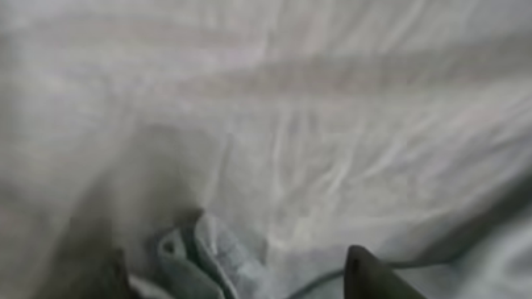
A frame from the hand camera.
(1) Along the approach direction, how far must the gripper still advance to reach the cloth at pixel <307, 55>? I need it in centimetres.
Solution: 6.9 cm
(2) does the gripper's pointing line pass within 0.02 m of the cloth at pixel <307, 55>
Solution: no
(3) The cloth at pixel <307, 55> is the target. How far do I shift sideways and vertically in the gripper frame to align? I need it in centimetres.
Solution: right 2.3 cm, then up 2.7 cm
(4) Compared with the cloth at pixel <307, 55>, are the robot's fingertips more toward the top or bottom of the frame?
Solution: bottom
